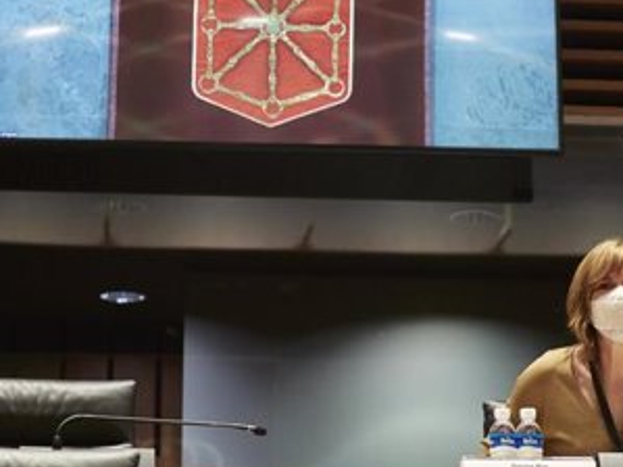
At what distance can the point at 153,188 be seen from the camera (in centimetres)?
588

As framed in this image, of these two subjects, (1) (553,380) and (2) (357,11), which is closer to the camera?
(1) (553,380)

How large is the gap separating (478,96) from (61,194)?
140cm

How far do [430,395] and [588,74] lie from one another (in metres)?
1.32

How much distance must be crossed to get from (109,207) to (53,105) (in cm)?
38

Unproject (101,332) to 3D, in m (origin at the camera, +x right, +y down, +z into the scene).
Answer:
(-0.75, 0.35, 6.36)

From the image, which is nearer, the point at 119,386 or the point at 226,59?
the point at 119,386

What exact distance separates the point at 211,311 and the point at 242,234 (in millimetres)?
277

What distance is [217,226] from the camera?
5.89 meters

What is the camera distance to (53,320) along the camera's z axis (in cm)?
601

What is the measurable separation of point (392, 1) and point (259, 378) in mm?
1331

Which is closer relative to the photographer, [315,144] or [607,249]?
[607,249]

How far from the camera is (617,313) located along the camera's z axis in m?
4.37

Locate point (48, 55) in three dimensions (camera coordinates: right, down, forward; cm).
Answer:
(-85, -58, 578)

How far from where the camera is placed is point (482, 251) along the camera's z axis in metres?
5.89

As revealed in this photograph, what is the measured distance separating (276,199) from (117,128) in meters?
0.58

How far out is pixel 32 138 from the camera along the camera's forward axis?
5675 millimetres

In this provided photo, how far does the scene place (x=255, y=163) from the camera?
5.94 meters

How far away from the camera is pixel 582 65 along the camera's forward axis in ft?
20.4

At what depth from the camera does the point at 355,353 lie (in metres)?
5.84

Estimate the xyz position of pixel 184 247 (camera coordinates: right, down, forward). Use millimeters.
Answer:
(-419, 45, 5857)
